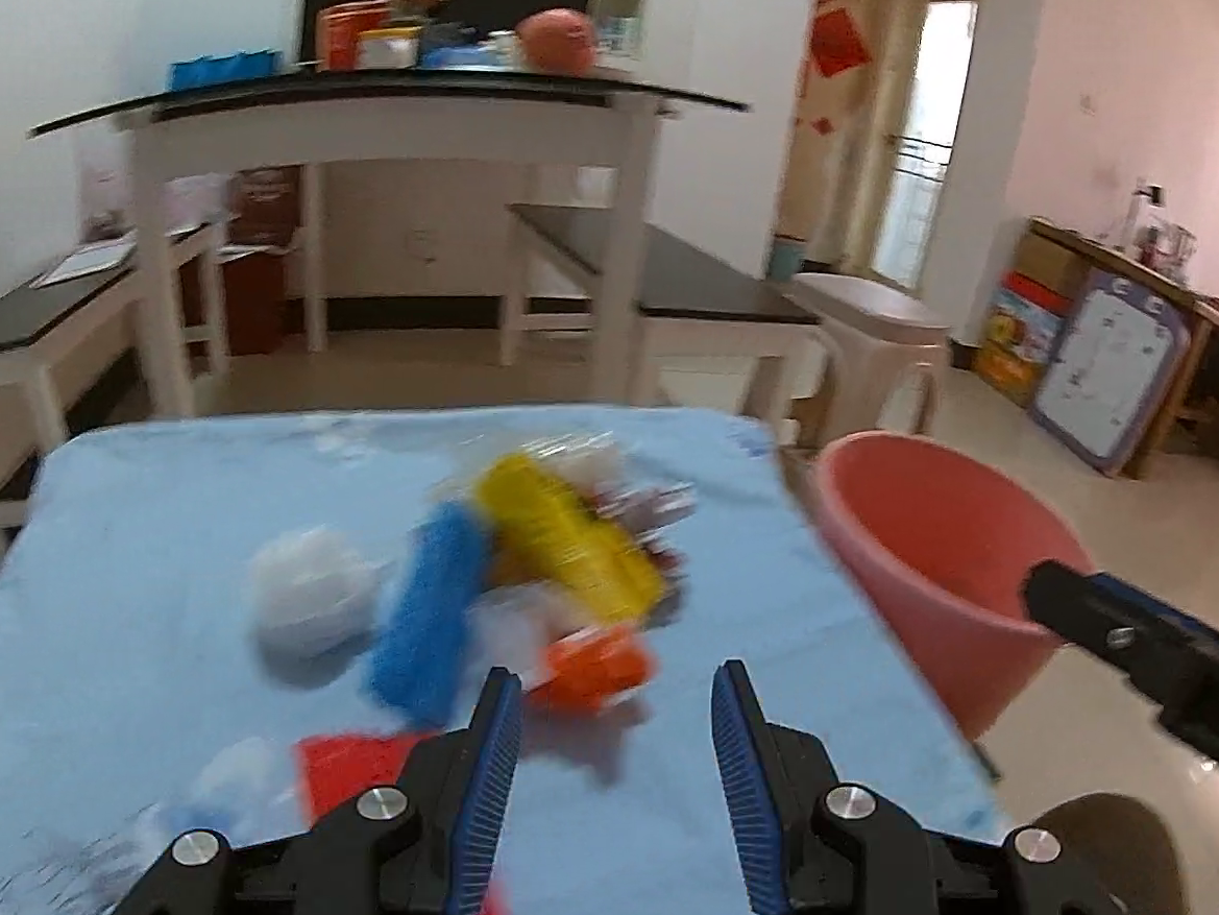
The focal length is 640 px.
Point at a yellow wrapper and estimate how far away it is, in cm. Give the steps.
Position in the image: (571, 532)
Edge pixels: (484, 473), (652, 608)
Size in the image = sqrt((652 - 484)**2 + (608 - 473)**2) = 216 px
Real size ~ 9.4 cm
Distance from the camera = focal length * real size / size in the image = 640 * 9.4 / 216 = 27.9 cm
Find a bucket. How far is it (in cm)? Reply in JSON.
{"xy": [939, 560], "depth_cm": 49.7}
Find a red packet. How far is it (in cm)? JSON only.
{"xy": [352, 769], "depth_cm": 20.7}
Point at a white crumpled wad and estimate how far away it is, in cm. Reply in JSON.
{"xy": [306, 597], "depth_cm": 25.0}
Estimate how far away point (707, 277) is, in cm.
105.1
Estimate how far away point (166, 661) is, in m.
0.24
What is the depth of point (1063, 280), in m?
1.95
